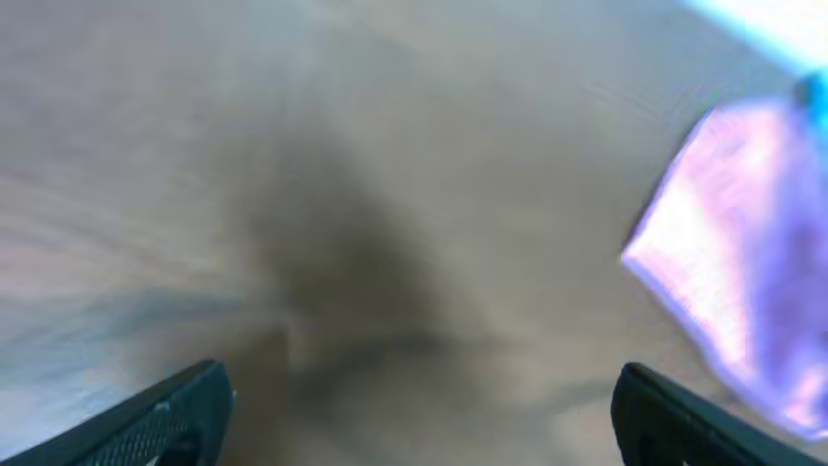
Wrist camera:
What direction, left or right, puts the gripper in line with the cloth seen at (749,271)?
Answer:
To line up with the cloth seen at (749,271), the gripper must shift right.
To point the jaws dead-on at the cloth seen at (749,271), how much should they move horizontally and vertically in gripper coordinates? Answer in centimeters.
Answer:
The in-plane displacement from the gripper axis to the cloth seen at (749,271) amounts to 27.0 centimeters right and 10.4 centimeters down.
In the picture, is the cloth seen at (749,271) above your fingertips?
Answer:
Yes.
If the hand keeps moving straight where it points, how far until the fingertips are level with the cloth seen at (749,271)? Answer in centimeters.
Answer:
Along the tool axis, the cloth seen at (749,271) sits beyond the tool tip by 21.9 centimeters.
